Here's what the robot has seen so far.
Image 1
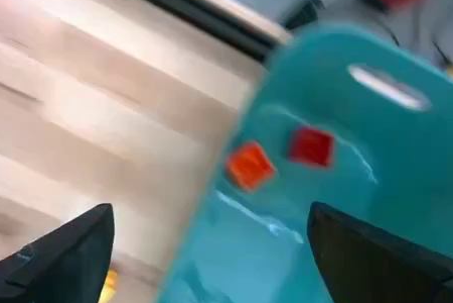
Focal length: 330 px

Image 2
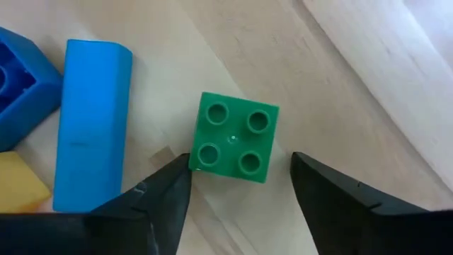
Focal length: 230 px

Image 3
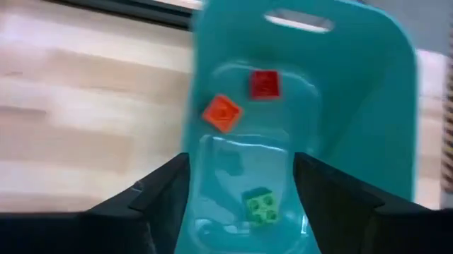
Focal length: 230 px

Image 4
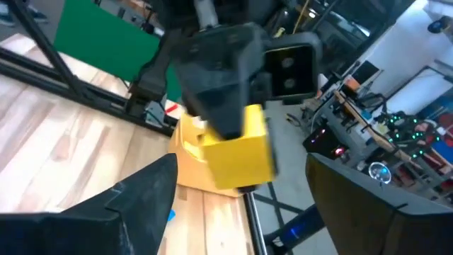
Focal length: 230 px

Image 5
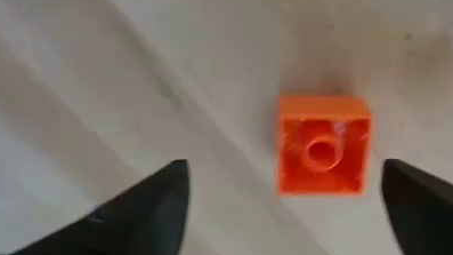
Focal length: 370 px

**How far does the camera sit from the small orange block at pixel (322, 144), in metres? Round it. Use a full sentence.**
From the lens, the small orange block at pixel (322, 144) is about 0.14 meters away.

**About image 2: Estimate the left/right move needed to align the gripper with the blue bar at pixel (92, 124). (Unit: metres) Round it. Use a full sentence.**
The horizontal offset in the image from the tool tip to the blue bar at pixel (92, 124) is 0.06 meters left.

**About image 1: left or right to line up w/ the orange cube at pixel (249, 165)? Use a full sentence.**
With respect to the fingers, the orange cube at pixel (249, 165) is located on the right.

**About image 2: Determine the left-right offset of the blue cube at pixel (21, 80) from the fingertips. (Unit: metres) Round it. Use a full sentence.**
Relative to the jaws, the side-to-side position of the blue cube at pixel (21, 80) is 0.09 meters left.

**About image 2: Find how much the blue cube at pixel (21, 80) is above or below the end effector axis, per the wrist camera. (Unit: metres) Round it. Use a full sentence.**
The gripper-frame vertical offset from the gripper line to the blue cube at pixel (21, 80) comes out to 0.04 meters up.

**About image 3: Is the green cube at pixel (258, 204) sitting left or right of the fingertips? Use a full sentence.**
For alignment with the green cube at pixel (258, 204), the direction of travel is right.

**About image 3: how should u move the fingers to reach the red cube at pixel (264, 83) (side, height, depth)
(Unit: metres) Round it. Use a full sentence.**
For the jaws to reach the red cube at pixel (264, 83), they need to travel 0.03 meters right, 0.01 meters up and 0.18 meters forward.

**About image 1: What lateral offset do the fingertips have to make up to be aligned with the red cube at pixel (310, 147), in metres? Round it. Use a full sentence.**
Measured left/right from the fingertips, the red cube at pixel (310, 147) sits 0.10 meters right.

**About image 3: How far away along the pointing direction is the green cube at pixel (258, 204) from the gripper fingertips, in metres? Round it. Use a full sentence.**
Along the tool axis, the green cube at pixel (258, 204) sits beyond the tool tip by 0.13 meters.

